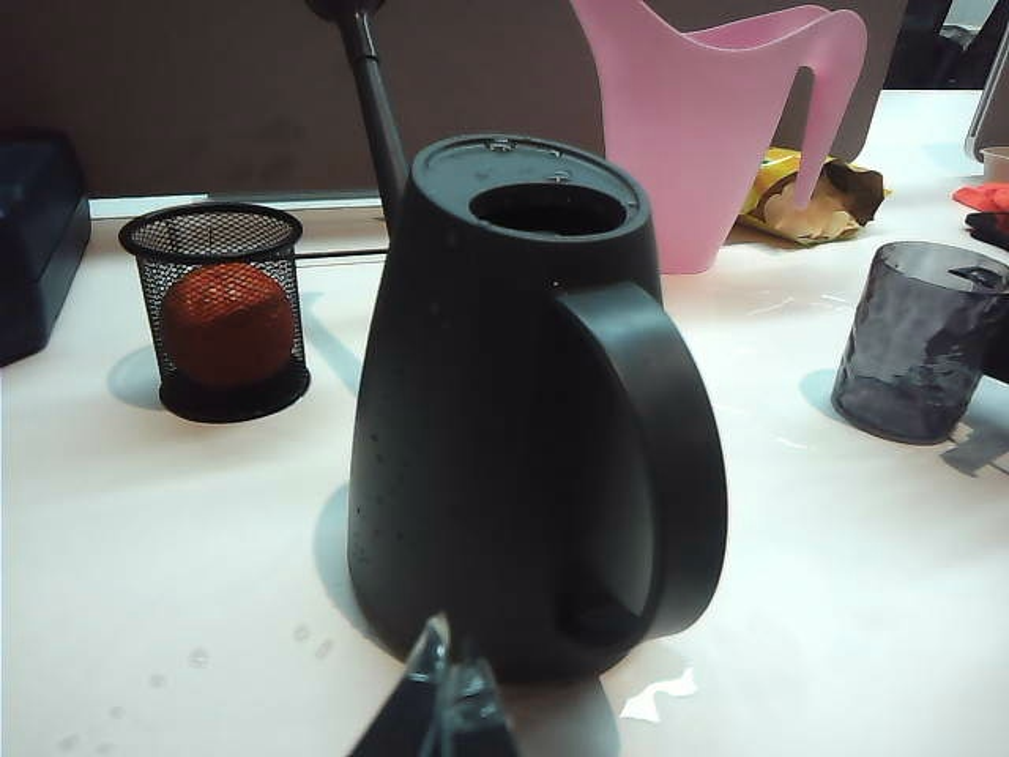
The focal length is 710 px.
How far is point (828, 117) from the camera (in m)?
0.610
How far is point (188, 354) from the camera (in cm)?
38.5
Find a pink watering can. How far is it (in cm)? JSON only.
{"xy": [691, 101], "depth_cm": 54.3}
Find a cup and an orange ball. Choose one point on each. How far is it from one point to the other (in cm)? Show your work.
Cup: at (934, 306), depth: about 38.3 cm
Orange ball: at (226, 314), depth: about 37.7 cm
Difference across the image: about 37.4 cm
Depth difference = 38.3 - 37.7 = 0.6 cm
Straight-line distance = sqrt(difference across the image^2 + depth difference^2) = sqrt(37.4^2 + 0.6^2) = 37.4 cm
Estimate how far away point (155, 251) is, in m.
0.363
